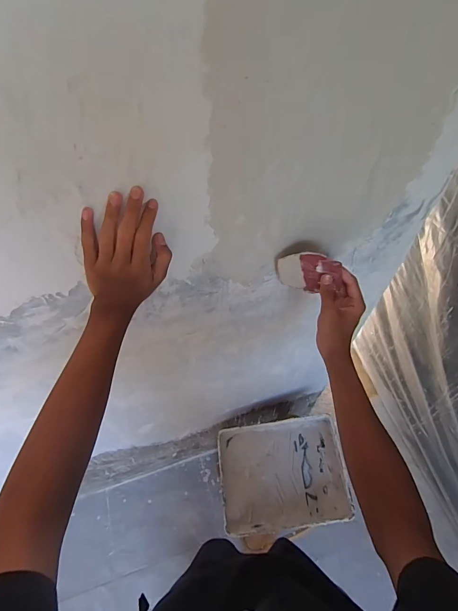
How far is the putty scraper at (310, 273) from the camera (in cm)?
51.6
